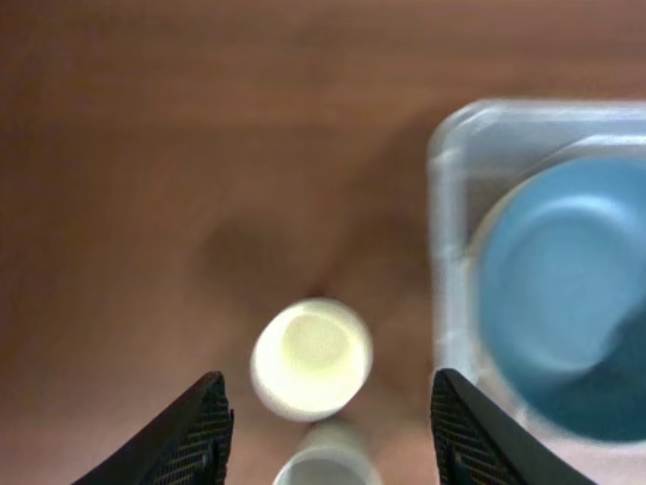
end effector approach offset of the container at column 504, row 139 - 254 millimeters
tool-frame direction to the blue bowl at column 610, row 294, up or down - down
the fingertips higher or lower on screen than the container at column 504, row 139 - lower
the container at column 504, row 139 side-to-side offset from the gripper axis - right: 122 millimeters
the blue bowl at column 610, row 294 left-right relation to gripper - right
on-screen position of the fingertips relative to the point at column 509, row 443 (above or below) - above
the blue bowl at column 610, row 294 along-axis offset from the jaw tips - 239 millimeters
